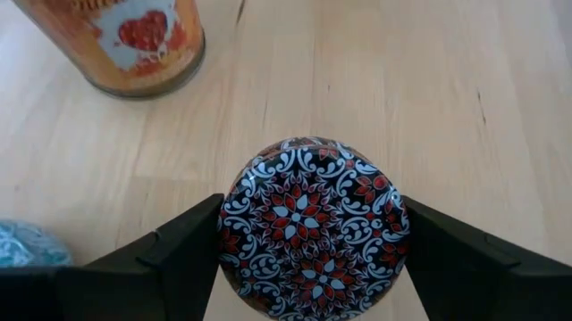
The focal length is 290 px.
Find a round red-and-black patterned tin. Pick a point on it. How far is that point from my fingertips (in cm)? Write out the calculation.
Where the fingertips would meet: at (313, 208), depth: about 10.9 cm
Round red-and-black patterned tin: at (314, 227), depth: about 8.4 cm
Forward = object depth - fingertip depth = 8.4 - 10.9 = -2.5 cm
Right of the fingertips: about -0.2 cm
Down from the fingertips: about 0.1 cm
Distance = sqrt(forward^2 + right^2 + down^2) = sqrt((-2.5)^2 + (-0.2)^2 + 0.1^2) = 2.5 cm
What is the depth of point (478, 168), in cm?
17.4
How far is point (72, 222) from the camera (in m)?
0.142
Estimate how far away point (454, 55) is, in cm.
20.1
